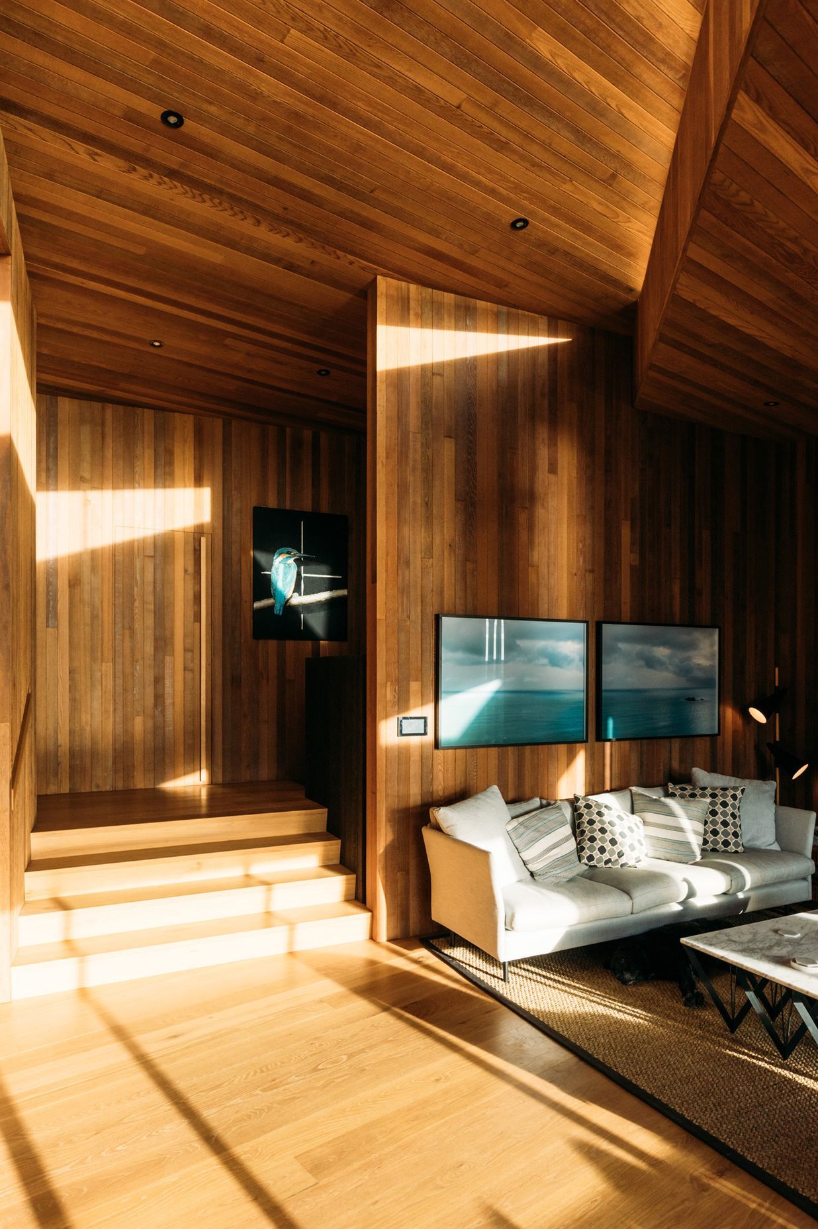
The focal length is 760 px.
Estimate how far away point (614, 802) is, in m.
4.844
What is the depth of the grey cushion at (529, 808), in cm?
442.2
